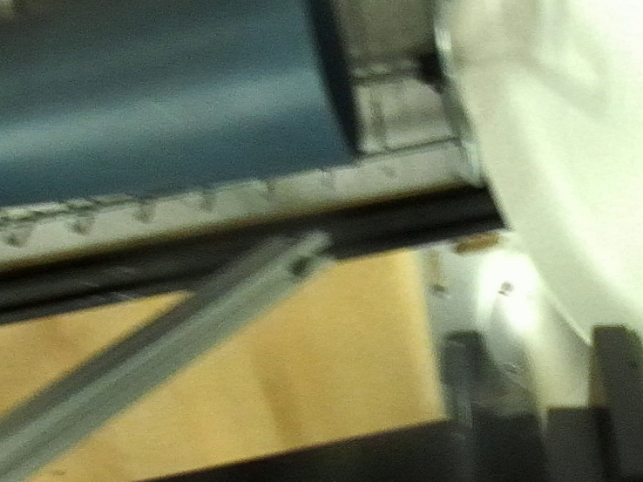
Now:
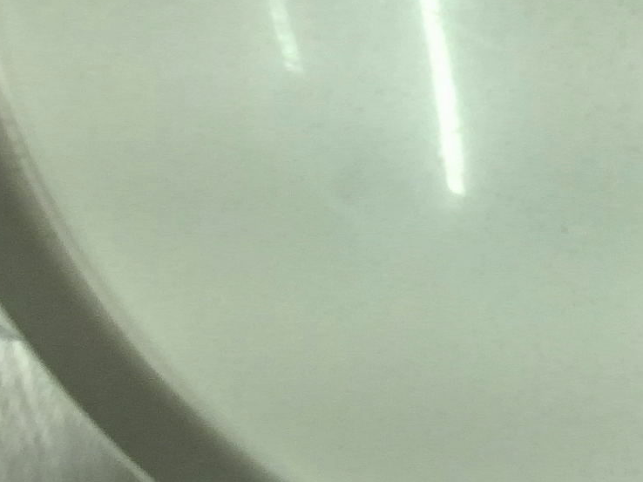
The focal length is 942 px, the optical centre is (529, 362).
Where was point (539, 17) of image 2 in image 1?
out of view
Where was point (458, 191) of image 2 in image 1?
out of view
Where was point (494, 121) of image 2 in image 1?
out of view
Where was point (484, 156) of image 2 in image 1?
out of view
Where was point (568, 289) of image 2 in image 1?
out of view
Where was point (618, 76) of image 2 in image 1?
out of view
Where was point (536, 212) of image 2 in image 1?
out of view
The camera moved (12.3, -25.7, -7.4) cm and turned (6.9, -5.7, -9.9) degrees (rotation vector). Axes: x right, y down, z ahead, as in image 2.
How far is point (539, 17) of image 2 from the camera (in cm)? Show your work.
Match in image 1: out of view, so can't triangulate
Depth by eye ~ 16.4 cm
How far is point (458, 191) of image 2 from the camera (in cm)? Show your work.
Match in image 1: out of view, so can't triangulate
Depth by eye ~ 18.8 cm
